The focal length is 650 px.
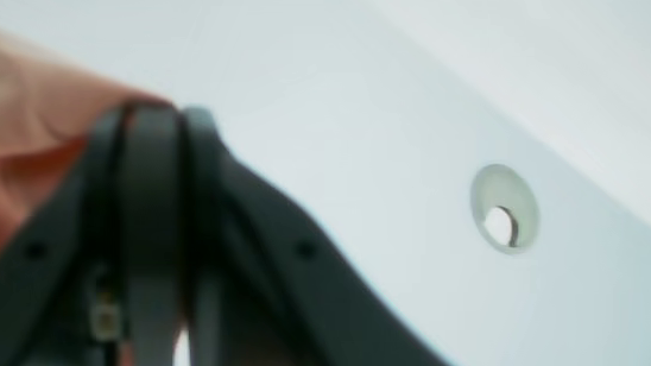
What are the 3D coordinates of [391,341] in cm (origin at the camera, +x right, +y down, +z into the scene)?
(0.6, 1.7, 7.2)

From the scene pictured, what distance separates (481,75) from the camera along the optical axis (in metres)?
0.579

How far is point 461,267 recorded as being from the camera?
49.4 cm

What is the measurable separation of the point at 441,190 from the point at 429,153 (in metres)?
0.028

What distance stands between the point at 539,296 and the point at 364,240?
167 mm

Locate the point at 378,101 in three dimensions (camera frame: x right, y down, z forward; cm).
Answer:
(3.4, -5.8, 49.0)

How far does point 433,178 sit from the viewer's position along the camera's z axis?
0.502 m

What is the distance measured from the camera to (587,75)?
0.630 metres

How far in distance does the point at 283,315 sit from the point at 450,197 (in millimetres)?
440

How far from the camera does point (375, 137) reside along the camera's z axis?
0.478m

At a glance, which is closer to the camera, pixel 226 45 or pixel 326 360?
pixel 326 360

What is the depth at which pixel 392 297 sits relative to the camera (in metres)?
0.447

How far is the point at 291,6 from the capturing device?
1.519ft

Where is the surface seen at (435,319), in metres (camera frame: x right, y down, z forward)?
(0.070, 0.092, 0.466)

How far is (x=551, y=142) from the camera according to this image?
0.623 meters

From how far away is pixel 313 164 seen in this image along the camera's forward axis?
0.437 metres

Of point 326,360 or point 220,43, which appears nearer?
point 326,360

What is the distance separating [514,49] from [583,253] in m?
0.179

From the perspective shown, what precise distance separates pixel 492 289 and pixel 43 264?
18.20 inches

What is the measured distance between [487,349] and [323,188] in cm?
16.5
